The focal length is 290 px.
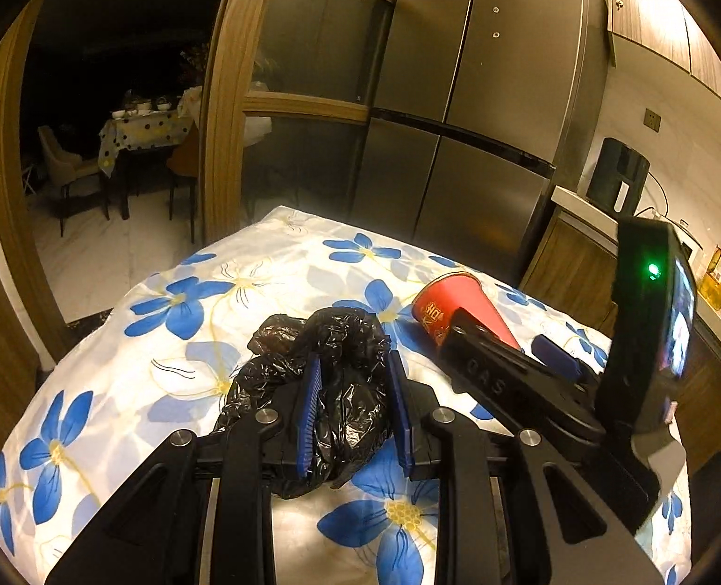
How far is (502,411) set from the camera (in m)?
0.100

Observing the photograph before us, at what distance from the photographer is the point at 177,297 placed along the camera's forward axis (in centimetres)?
22.7

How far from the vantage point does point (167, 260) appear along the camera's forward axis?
1.291 metres

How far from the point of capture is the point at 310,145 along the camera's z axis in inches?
40.71

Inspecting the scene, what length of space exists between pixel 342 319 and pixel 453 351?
5.2 cm

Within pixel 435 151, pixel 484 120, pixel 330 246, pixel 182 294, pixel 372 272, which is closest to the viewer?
pixel 182 294

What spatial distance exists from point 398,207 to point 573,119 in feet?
2.265

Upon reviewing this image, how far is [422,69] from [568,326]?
89.5cm

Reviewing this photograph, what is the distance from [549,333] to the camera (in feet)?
0.999

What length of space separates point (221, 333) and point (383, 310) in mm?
146

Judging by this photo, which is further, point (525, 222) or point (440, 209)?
point (440, 209)

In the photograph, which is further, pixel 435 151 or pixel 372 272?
pixel 435 151

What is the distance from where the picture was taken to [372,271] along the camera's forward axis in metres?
0.328

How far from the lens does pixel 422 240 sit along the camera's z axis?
0.965m

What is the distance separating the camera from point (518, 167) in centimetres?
64.3

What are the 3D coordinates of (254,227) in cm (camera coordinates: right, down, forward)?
(-15.4, -9.6, 39.5)

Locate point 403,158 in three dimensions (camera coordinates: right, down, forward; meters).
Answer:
(0.153, -0.468, 0.922)

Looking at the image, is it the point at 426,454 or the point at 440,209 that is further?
the point at 440,209

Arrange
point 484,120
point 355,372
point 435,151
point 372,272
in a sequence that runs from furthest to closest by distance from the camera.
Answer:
point 435,151 → point 484,120 → point 372,272 → point 355,372

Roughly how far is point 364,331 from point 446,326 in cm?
11.9

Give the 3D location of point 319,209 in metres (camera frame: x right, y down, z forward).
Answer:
(-0.181, -0.373, 1.252)

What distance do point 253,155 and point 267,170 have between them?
9.8cm

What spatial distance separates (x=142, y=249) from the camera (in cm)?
131.5
